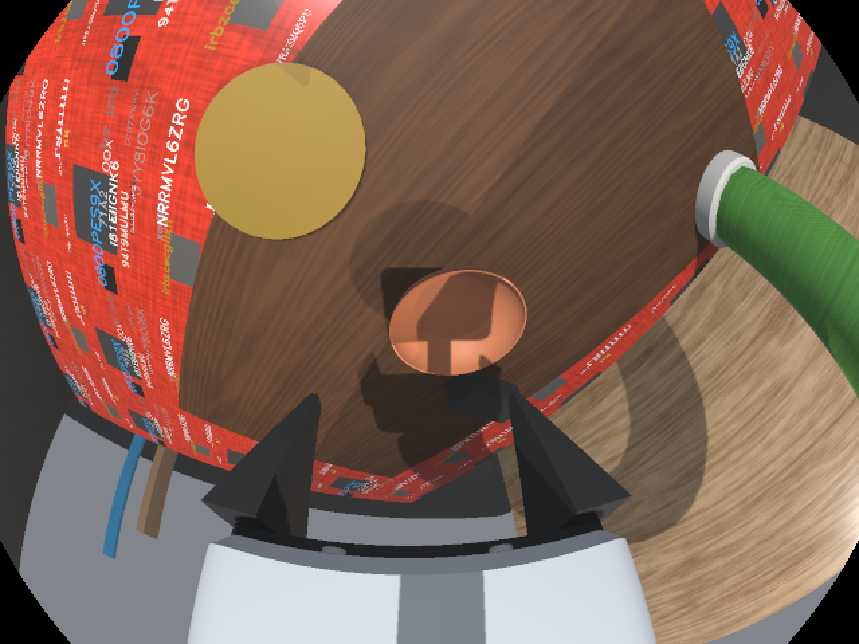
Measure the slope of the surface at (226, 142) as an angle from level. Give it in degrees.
0 degrees

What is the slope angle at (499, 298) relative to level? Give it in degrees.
39 degrees

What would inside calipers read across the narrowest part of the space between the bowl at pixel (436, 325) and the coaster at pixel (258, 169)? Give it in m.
0.058 m

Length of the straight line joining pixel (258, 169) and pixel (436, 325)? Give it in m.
0.152 m

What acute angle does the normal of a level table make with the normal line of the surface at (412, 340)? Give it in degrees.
45 degrees

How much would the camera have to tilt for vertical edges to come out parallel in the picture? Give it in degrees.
48 degrees

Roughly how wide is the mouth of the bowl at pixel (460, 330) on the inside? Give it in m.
0.086 m

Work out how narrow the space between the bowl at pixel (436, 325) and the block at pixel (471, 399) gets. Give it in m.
0.027 m

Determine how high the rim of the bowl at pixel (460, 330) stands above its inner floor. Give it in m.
0.022 m

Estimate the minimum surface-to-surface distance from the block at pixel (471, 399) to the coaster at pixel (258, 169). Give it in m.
0.162 m

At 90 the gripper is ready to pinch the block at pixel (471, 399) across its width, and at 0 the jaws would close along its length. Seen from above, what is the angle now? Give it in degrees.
34 degrees

